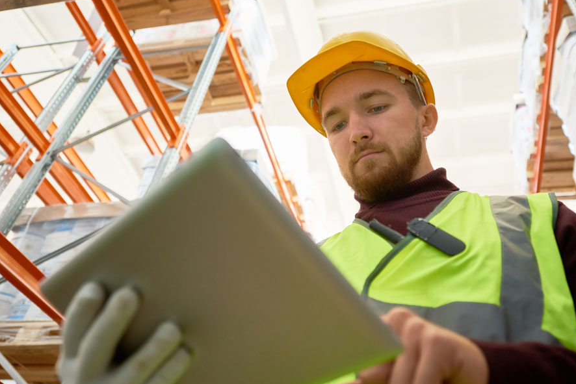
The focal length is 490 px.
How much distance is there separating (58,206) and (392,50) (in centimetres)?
368

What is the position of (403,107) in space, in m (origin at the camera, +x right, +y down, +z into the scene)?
(0.51, -0.38, 2.16)

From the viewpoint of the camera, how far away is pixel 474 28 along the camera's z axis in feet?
32.4

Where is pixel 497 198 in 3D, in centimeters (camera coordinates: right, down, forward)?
(73, 2, 168)

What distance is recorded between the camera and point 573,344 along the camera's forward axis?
1.16 metres

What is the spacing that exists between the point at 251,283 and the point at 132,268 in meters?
0.23

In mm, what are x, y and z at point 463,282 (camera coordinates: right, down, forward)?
(469, 241, 1285)

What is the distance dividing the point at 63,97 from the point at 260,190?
585cm

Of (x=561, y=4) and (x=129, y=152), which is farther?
(x=129, y=152)

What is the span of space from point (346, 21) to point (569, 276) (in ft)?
31.2

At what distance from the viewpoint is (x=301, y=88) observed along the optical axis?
9.07 ft

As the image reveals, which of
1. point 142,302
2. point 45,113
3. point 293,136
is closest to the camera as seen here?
point 142,302

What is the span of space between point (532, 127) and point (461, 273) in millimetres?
5786

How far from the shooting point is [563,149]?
6.06 m

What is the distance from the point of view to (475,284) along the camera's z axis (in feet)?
4.16

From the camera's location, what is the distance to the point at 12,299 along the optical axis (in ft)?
14.3

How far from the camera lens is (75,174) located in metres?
7.98

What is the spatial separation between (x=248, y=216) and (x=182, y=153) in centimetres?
432

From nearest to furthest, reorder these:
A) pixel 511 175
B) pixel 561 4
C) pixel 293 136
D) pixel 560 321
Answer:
pixel 560 321 → pixel 561 4 → pixel 293 136 → pixel 511 175

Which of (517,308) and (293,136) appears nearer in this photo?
(517,308)

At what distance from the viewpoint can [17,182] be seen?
11498 millimetres

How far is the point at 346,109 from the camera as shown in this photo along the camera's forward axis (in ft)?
7.29

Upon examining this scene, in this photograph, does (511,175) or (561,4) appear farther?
(511,175)
